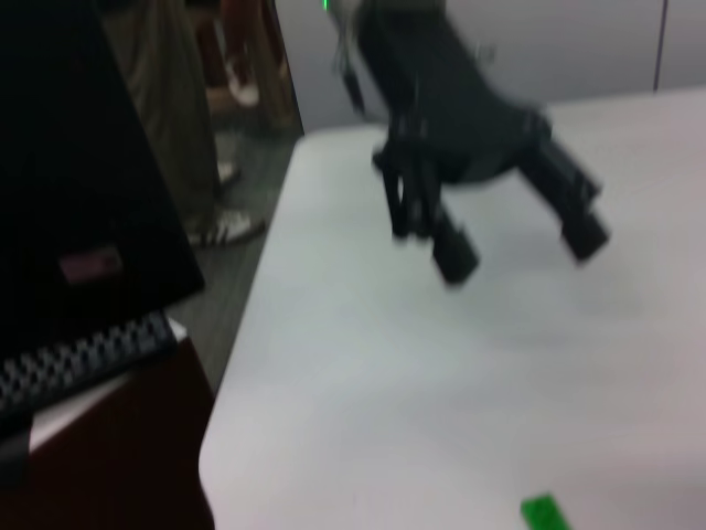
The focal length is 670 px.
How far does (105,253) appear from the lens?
604mm

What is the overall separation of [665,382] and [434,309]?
145 millimetres

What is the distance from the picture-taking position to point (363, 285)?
0.479 metres

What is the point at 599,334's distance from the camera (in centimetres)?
40.7

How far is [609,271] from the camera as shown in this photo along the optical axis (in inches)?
17.59

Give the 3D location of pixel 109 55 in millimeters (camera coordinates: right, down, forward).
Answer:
(-187, -159, 504)

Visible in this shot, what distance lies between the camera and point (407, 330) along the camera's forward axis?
43.7cm

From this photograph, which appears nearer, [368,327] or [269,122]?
[368,327]

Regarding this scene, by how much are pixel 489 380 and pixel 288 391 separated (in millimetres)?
123

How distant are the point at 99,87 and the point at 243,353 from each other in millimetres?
236

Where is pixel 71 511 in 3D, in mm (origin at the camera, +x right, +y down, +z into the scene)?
(-309, 260, 723)

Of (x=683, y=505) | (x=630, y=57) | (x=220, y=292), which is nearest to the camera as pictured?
(x=683, y=505)

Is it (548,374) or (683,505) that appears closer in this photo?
(683,505)

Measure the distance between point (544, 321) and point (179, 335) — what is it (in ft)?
1.651

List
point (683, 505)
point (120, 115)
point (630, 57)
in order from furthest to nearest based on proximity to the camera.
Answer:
point (630, 57)
point (120, 115)
point (683, 505)

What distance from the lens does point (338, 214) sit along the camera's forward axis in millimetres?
551

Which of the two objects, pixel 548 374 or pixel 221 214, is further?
pixel 221 214

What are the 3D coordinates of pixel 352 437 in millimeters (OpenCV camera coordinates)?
(-4, 96, 380)

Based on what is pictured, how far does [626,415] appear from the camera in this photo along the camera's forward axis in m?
0.361

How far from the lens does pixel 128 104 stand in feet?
1.732

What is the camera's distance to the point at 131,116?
0.534 meters

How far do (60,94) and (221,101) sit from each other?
165.8 centimetres

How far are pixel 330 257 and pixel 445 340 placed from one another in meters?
0.127
